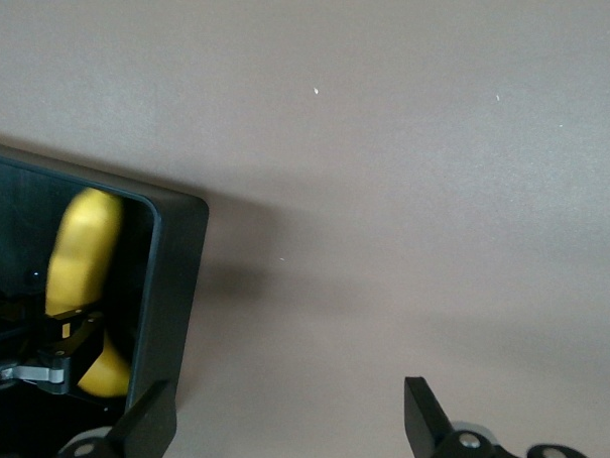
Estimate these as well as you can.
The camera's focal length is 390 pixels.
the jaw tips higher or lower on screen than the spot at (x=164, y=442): higher
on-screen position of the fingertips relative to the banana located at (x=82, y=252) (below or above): below
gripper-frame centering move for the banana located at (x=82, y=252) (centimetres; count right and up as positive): [-16.8, 3.7]
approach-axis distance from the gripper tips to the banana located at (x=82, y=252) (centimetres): 14.2
